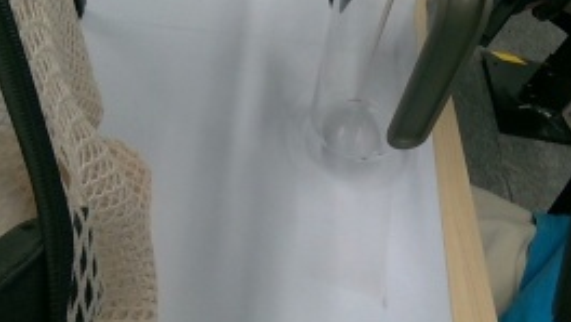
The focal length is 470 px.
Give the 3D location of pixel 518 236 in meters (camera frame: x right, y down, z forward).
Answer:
(0.189, 0.062, 0.378)

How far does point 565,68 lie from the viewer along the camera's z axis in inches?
47.10

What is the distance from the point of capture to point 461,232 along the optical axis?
29.2 centimetres

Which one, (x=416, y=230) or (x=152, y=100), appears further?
(x=152, y=100)

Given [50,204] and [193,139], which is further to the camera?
[193,139]

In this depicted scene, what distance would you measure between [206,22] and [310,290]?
21.7cm

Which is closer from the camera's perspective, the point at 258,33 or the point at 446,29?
the point at 446,29

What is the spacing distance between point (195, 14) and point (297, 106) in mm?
113

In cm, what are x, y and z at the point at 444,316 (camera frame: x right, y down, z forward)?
(8.5, 8.3, 24.4)

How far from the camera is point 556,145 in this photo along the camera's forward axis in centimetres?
125.3

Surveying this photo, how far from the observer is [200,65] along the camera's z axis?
0.33m

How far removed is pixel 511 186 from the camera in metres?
1.14

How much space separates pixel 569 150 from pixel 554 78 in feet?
0.64

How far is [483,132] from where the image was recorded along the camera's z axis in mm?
1233

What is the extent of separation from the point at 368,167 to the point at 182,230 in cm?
12.2

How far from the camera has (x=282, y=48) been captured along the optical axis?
0.35 meters

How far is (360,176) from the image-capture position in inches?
11.52

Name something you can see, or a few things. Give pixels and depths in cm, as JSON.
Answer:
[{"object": "bottle", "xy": [355, 81], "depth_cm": 25.8}]
